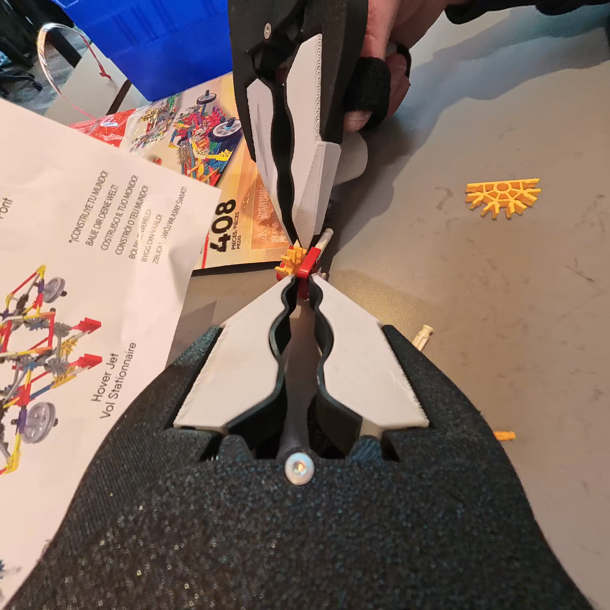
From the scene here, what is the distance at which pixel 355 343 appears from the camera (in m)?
0.09

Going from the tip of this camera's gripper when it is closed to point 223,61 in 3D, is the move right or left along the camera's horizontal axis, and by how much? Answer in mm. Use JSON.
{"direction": "left", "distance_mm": 91}

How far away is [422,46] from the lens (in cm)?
22.9

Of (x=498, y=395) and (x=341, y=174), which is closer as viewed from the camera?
(x=498, y=395)

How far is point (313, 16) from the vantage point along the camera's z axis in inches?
4.46

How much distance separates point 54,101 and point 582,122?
67.6cm

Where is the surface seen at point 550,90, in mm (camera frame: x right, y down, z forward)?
(172, -150, 179)

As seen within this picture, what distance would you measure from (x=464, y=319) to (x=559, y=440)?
66mm

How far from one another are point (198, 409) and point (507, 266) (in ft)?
0.57

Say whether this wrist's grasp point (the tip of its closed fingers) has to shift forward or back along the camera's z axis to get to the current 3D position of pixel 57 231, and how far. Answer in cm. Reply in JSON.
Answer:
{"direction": "back", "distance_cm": 8.4}

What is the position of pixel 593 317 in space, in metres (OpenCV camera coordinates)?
(0.146, 0.007, 0.130)

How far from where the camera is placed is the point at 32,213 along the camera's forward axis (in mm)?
66

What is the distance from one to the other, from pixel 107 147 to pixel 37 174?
0.02m

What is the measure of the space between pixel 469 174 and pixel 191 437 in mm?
217

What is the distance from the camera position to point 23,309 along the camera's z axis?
6.1 cm

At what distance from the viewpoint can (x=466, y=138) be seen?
0.18m

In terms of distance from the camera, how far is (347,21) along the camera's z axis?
0.10m

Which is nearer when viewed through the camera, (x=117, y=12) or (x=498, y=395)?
(x=498, y=395)

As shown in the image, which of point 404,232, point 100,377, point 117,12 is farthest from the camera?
point 117,12

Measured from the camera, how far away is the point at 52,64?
2562 mm

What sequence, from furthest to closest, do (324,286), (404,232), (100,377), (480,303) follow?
(404,232), (480,303), (324,286), (100,377)

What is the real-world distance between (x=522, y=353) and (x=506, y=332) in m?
0.01

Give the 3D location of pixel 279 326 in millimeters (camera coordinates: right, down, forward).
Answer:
(-10, 8, 98)

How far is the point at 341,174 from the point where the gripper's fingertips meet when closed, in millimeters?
70

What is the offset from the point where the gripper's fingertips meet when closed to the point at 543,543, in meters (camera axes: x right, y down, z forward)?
(0.042, 0.057, -0.107)

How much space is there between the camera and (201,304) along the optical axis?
199 millimetres
